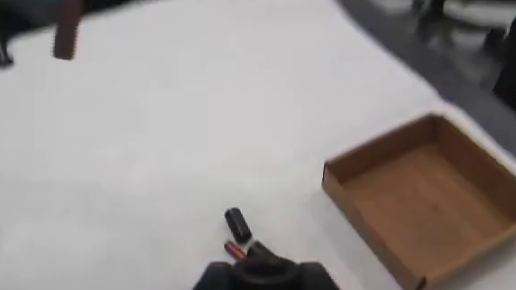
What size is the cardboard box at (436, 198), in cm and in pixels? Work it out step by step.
Actual size ≈ 15.6 cm
Edge pixels: (385, 134), (480, 254)
Size in pixels = √((480 − 385)² + (254 − 134)²) = 153 px
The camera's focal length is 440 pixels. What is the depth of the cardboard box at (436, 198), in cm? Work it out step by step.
Depth = focal length × actual size ÷ size in pixels = 440 × 15.6 ÷ 153 = 44.9 cm
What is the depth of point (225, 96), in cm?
59.3
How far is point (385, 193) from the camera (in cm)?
48.9
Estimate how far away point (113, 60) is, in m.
0.641
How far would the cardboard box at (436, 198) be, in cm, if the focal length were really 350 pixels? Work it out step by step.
Depth = focal length × actual size ÷ size in pixels = 350 × 15.6 ÷ 153 = 35.7 cm
